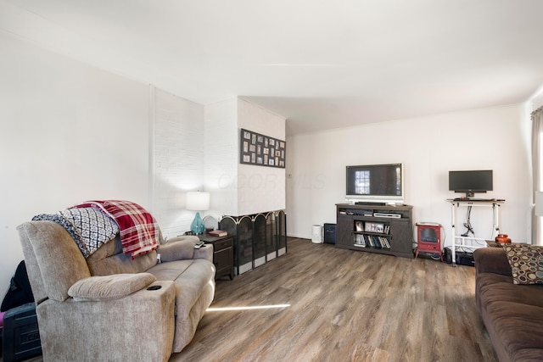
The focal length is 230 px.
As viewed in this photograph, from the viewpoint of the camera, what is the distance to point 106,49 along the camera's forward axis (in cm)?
226

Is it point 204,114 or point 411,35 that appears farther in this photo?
point 204,114

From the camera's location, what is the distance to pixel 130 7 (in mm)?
1708

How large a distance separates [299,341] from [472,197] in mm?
3808

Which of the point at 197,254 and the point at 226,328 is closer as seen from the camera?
the point at 226,328

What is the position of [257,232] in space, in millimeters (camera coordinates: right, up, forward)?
(-222, -822, 3660)

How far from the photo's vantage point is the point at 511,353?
1.19 meters

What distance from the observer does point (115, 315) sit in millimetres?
1444

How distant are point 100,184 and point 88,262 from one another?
1115mm

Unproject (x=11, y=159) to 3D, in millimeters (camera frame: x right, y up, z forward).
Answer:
(-2222, 181, 1970)

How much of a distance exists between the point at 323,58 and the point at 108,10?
1.89 meters

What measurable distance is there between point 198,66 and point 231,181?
1.53 m

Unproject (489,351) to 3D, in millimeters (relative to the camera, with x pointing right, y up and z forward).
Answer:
(1617, -1267, 1713)

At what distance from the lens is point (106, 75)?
2.60 metres

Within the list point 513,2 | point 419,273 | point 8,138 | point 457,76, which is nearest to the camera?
point 513,2

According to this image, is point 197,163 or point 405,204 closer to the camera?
point 197,163

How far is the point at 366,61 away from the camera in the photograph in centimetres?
244

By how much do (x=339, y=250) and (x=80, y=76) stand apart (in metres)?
4.66

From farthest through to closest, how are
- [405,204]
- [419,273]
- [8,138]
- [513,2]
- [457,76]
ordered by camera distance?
[405,204] > [419,273] > [457,76] > [8,138] > [513,2]

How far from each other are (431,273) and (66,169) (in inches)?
184

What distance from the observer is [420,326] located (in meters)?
2.04

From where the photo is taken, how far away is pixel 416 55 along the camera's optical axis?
2.32 meters

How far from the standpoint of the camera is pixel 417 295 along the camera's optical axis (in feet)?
8.65
